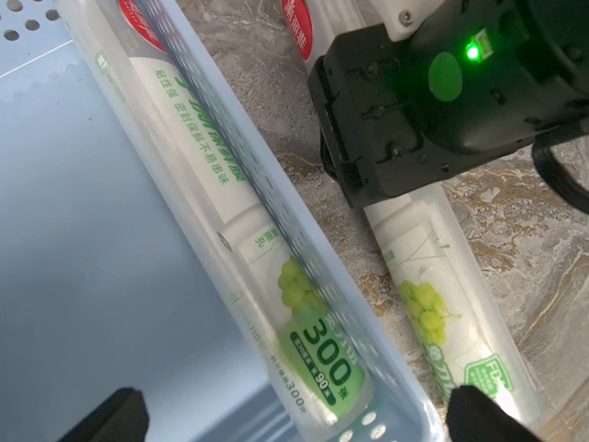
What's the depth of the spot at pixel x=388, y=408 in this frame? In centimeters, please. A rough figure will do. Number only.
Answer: 15
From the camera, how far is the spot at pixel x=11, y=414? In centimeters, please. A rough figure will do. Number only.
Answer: 20
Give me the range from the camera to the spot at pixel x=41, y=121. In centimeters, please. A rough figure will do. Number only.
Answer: 23
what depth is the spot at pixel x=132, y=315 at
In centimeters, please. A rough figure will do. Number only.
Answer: 21
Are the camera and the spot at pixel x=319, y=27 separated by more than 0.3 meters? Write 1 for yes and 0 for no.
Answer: 0
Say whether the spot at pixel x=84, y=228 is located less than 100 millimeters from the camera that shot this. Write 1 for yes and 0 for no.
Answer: 0
